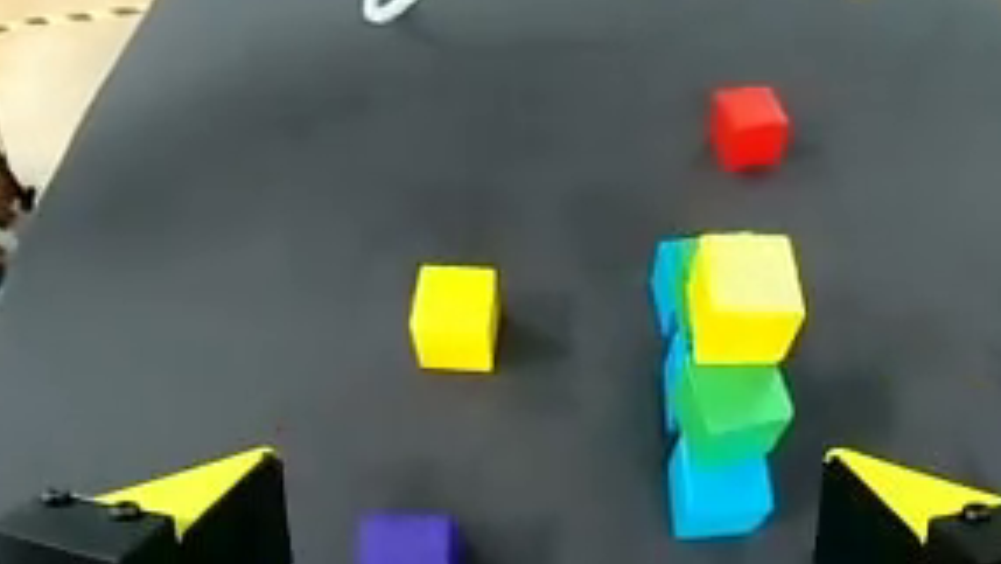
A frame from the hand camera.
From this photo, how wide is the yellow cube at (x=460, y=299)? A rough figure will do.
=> 3cm
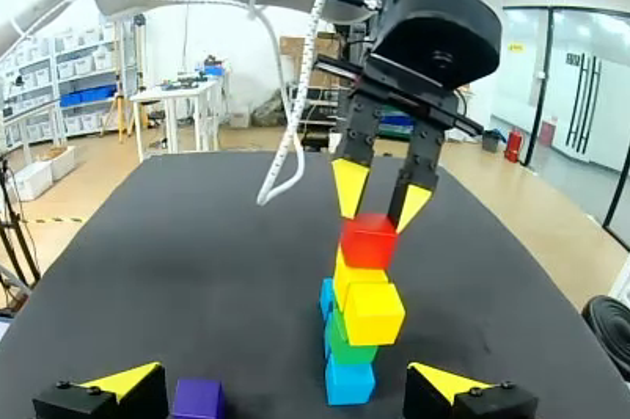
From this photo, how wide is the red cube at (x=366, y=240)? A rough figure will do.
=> 4cm
